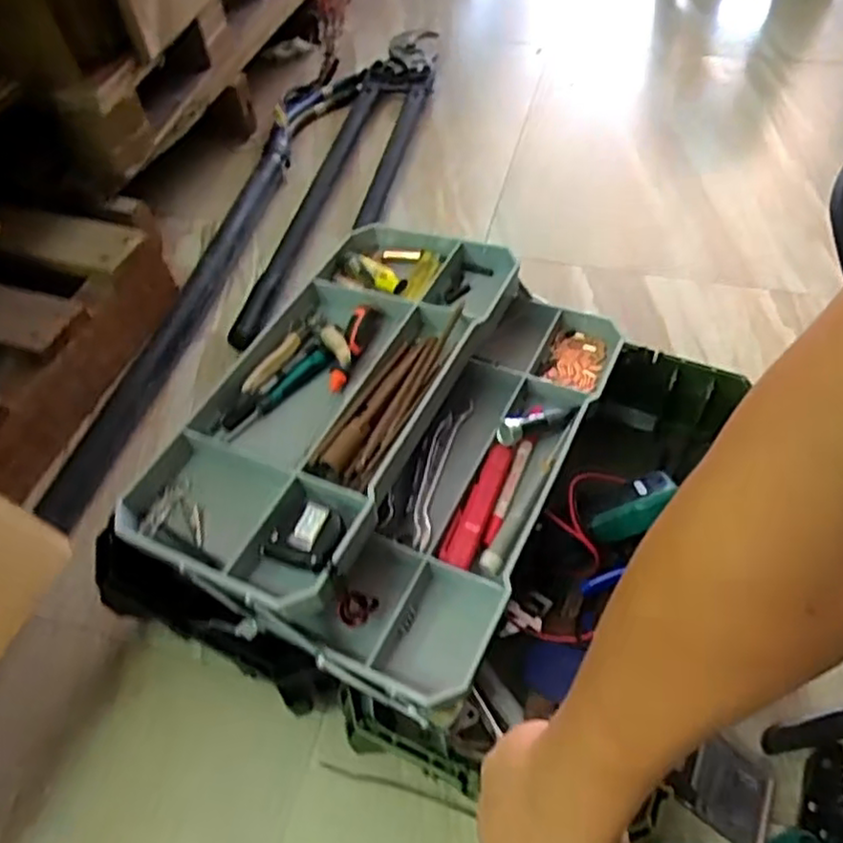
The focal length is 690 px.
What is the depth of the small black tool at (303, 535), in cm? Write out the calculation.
Opposite edges: (323, 504), (289, 564)
True size parallel to the image plane ~ 4.8 cm
Size in pixels = sqrt((323 - 289)**2 + (564 - 504)**2) = 69 px
Distance = focal length * true size / size in pixels = 690 * 4.8 / 69 = 48.0 cm
